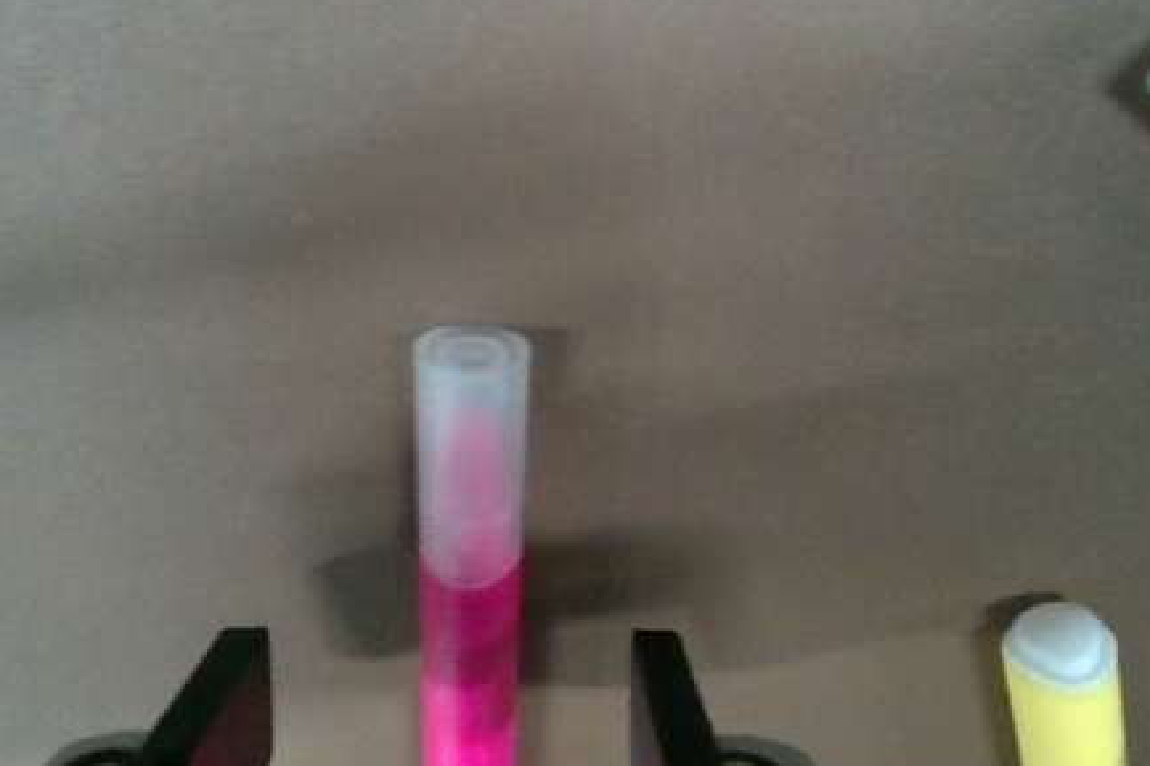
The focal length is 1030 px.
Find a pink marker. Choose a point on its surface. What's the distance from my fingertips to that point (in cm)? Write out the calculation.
Where the fingertips would meet: pixel (446, 723), depth ≈ 16.4 cm
Pink marker: pixel (470, 724), depth ≈ 16.3 cm
Ahead = object depth - fingertip depth = 16.3 - 16.4 = -0.1 cm
Right of the fingertips ≈ 0.4 cm
Down from the fingertips ≈ 0.0 cm
Straight-line distance = √(ahead² + right² + down²) = √((-0.1)² + 0.4² + 0.0²) = 0.4 cm
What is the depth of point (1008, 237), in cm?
13.4
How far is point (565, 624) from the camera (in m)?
0.169
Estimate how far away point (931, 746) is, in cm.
17.5
